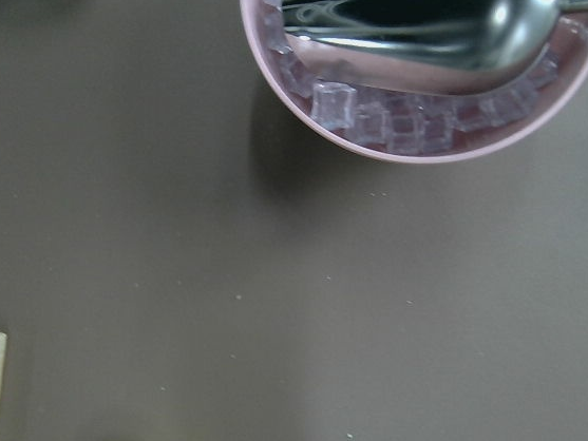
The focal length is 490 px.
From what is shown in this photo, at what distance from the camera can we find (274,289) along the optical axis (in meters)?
0.359

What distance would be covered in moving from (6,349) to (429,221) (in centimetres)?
33.3

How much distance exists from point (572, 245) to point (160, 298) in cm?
30.0

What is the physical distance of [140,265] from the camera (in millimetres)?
367

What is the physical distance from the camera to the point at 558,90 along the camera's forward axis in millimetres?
269

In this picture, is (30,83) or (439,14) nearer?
(439,14)

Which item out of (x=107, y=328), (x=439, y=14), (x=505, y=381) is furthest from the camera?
(x=107, y=328)

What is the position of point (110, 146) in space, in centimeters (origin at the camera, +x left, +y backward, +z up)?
(14.1, -37.5, 5.7)

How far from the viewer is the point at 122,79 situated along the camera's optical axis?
37.7 centimetres

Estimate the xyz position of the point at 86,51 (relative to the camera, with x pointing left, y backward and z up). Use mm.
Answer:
(162, -381, 132)

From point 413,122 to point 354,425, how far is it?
214 millimetres

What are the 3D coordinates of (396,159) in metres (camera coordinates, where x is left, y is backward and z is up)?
(-0.055, -0.265, 0.033)

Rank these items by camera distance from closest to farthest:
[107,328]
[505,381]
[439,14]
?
[439,14]
[505,381]
[107,328]

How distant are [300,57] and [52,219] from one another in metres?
0.228

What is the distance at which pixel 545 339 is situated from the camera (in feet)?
1.123

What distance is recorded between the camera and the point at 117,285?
36.7 cm

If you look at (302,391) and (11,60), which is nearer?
(302,391)

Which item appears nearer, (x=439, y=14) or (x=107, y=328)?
(x=439, y=14)

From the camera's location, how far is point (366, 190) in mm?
359

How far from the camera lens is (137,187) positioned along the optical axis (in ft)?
1.218

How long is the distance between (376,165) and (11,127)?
28.5 centimetres

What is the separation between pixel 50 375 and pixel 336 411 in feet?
0.712

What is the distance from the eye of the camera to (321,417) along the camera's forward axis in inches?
13.77
